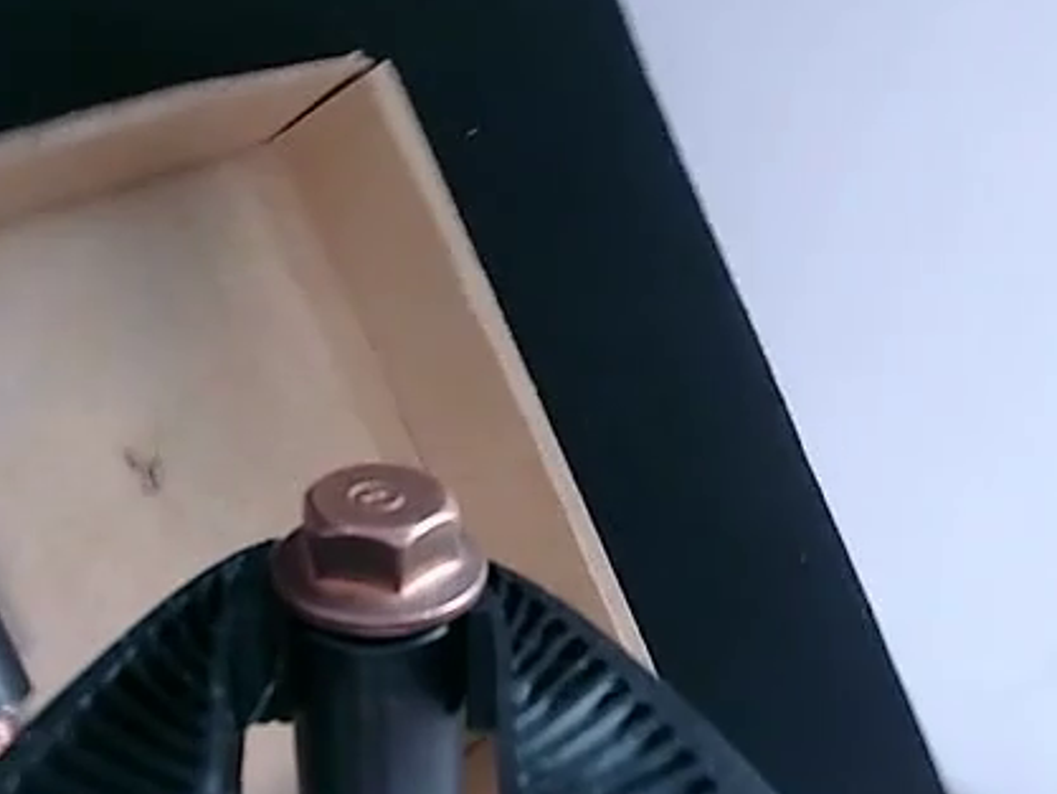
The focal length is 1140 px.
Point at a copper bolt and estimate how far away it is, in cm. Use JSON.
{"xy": [381, 564], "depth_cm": 11.3}
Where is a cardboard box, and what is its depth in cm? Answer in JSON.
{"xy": [219, 280], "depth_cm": 25.0}
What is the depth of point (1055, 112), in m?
0.285
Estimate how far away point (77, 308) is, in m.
0.230
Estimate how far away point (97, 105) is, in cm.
24.1
